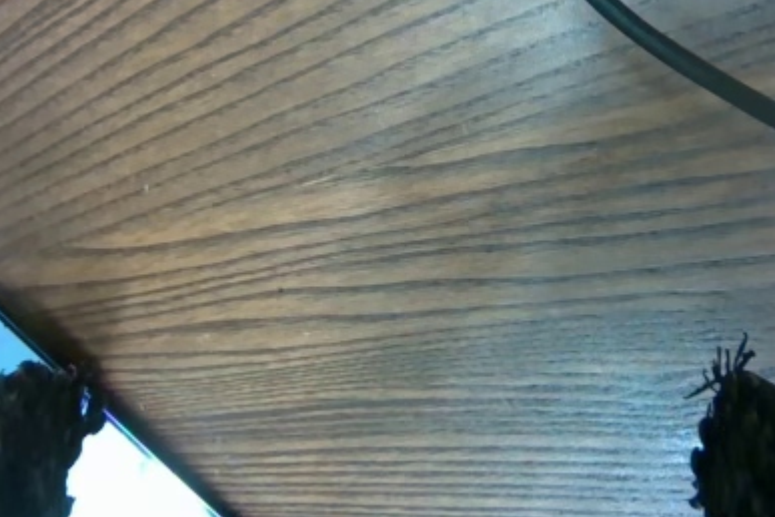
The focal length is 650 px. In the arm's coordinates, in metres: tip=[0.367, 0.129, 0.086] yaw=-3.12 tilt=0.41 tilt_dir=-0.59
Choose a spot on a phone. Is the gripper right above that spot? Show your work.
Phone: at (127, 487)
Spot straight below the gripper: (514, 225)
Offset right in the image ≈ -0.144 m
Offset up in the image ≈ -0.120 m
Image right, in the arm's axes = (cos(yaw), sin(yaw)) = (cos(-3.12), sin(-3.12)) = (-1.000, -0.022)
Image up, in the arm's axes = (-sin(yaw), cos(yaw)) = (0.022, -1.000)
Move = offset right × image right + offset up × image up = -0.144 × (-1.000, -0.022) + (-0.120) × (0.022, -1.000) = (0.141, 0.123) m
Target = tip + move = (0.367, 0.129) + (0.141, 0.123) = (0.508, 0.252) m
Distance to move = √(0.141² + 0.123²) = 0.187 m
Lined up (within 0.02 m)? 0.187 ≥ 0.02, so no
